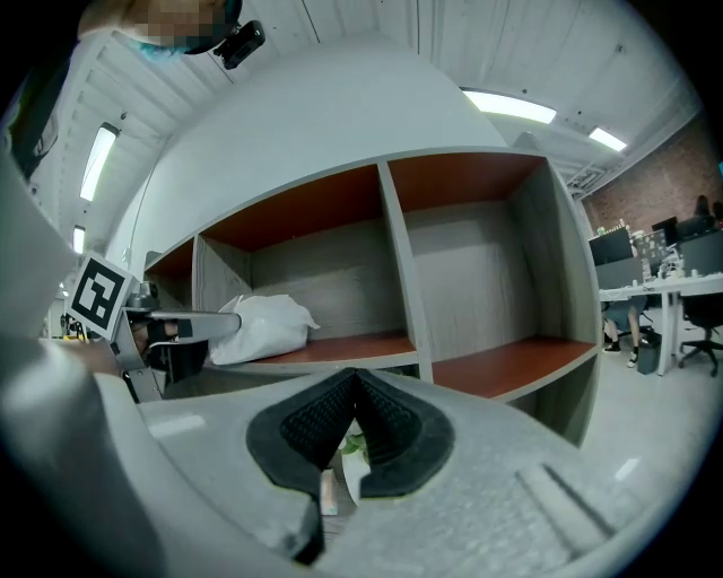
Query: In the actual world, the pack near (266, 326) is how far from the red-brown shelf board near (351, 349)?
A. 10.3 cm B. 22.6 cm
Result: A
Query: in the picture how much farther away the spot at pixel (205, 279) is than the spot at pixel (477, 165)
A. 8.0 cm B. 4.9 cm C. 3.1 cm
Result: B
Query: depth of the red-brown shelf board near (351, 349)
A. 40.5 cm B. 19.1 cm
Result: B
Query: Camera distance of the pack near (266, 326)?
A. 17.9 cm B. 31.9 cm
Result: A
